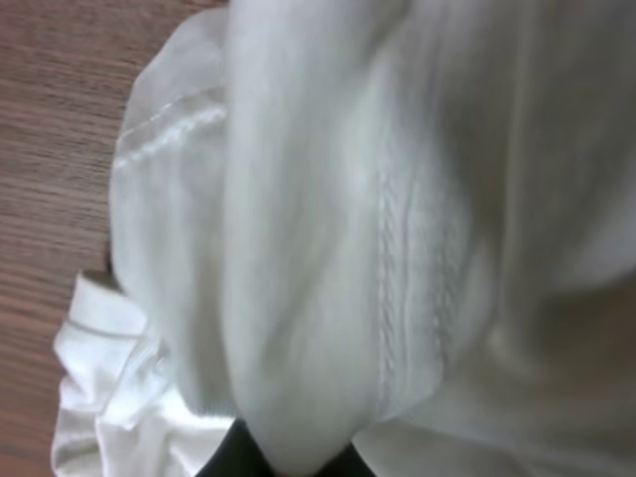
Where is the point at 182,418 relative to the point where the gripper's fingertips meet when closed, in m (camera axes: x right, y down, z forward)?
(-0.037, 0.024, 0.042)

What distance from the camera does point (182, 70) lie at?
0.090 metres

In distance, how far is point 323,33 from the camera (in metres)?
0.083

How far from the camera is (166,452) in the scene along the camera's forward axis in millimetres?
141

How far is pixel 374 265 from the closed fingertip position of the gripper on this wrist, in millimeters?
35

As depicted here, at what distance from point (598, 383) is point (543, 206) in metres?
0.056

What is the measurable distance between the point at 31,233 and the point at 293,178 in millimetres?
83

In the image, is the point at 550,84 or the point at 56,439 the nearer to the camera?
the point at 550,84

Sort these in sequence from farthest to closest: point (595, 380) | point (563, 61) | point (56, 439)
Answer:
point (56, 439) > point (595, 380) > point (563, 61)

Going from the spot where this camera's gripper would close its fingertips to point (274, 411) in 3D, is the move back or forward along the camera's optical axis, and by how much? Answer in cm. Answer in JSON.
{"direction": "back", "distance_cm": 2.0}

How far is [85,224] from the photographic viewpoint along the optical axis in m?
0.116

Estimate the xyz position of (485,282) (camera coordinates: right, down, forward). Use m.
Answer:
(0.041, 0.011, 0.108)

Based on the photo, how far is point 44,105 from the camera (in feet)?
0.320

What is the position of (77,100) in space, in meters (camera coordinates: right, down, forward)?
(-0.056, -0.032, 0.096)

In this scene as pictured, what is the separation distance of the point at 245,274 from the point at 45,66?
6.5 cm

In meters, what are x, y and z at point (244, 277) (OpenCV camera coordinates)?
(-0.017, 0.009, 0.100)

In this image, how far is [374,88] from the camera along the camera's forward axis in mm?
88

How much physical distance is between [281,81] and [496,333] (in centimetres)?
8.2

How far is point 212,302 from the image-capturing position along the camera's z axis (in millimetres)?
106

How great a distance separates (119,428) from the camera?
0.443 feet

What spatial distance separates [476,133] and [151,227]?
0.079m

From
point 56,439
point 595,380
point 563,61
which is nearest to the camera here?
point 563,61

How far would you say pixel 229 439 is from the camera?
6.3cm

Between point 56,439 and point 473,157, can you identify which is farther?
point 56,439

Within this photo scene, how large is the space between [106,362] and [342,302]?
7.4 cm

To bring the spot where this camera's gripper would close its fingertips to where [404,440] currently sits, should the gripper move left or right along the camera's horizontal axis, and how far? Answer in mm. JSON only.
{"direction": "right", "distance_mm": 32}

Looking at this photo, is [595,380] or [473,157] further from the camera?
[595,380]
